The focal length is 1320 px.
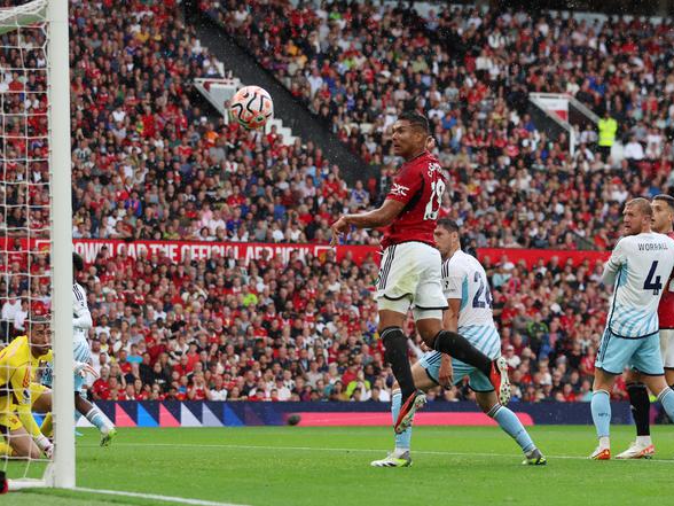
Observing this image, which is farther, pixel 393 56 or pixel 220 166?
pixel 393 56

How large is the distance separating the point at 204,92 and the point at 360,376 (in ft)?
27.5

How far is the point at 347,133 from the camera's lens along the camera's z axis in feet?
104

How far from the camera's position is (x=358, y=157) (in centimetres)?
3136

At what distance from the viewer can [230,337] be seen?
83.5 ft

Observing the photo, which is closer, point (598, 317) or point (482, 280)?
point (482, 280)

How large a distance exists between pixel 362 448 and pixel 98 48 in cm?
1637

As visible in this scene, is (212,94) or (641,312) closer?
(641,312)

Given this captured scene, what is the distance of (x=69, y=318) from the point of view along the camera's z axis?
8.66 metres

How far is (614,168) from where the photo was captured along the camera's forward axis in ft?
114

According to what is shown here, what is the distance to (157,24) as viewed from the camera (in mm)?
30958

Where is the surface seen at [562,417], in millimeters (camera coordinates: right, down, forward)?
(4369, 3180, 25621)

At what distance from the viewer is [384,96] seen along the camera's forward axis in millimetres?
33034

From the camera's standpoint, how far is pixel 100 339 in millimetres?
23770

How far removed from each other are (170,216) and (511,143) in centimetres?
1072

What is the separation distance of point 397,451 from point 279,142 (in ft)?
64.2

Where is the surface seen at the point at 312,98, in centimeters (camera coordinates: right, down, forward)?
(-60, -379, 3231)

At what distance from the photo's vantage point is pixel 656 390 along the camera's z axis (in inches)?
499

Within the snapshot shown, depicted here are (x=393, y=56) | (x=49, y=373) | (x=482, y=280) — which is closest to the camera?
(x=482, y=280)

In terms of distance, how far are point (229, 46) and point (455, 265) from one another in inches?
859

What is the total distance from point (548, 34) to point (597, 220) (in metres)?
8.02

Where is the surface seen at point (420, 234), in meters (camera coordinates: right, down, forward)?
(0.67, -0.15, 10.67)

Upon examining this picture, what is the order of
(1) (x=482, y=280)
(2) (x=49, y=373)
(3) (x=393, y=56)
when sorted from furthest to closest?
1. (3) (x=393, y=56)
2. (2) (x=49, y=373)
3. (1) (x=482, y=280)
